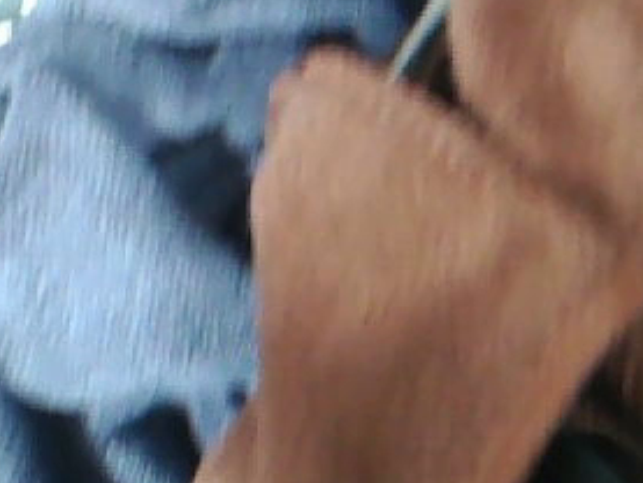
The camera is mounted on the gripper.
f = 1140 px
Can you tell how much farther the camera is from the spot at (96, 375) than from the spot at (525, 231)? In cm, please. Round it. Just the number.
=> 5
Can you tell how much farther the camera is from the spot at (307, 35) than from the spot at (351, 247)? In cm, please. Round it. Just the number.
=> 5
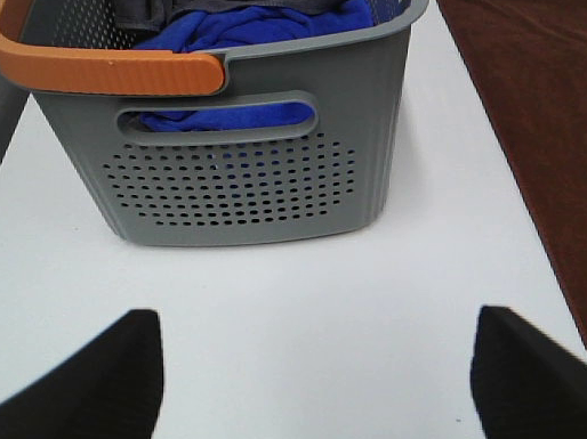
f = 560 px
Can you tell how much farther the camera is from the spot at (250, 422) than from the orange handle at pixel (80, 58)? In cm, please. Round it. Just the number.
=> 7
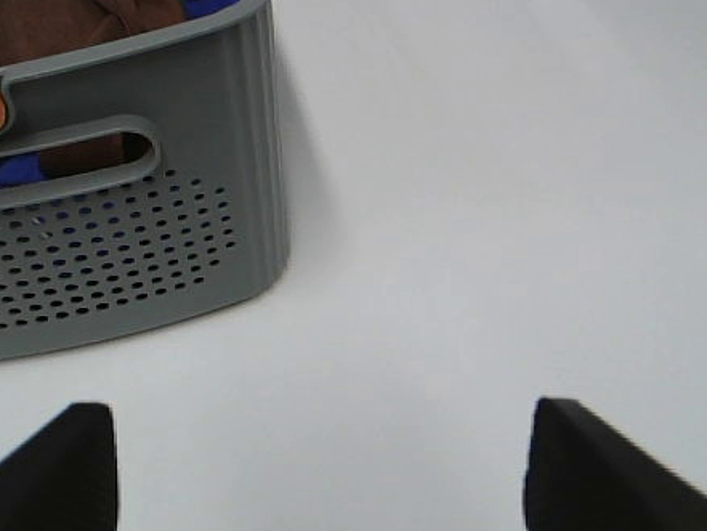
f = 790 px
Can you tell how much farther the camera is from the spot at (206, 8) than from the grey perforated basket at pixel (50, 262)? In cm, please. Round it. Just the number.
=> 18
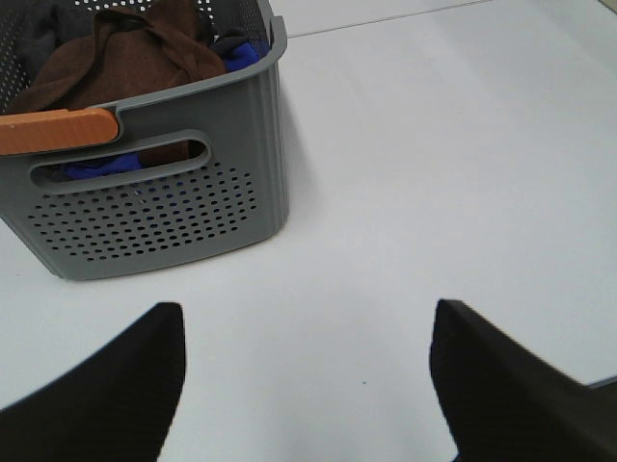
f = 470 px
Can you tell how much farther the camera is from the spot at (443, 268) than from the orange handle at pixel (58, 131)? In cm, please. Round it. Just the number.
=> 14
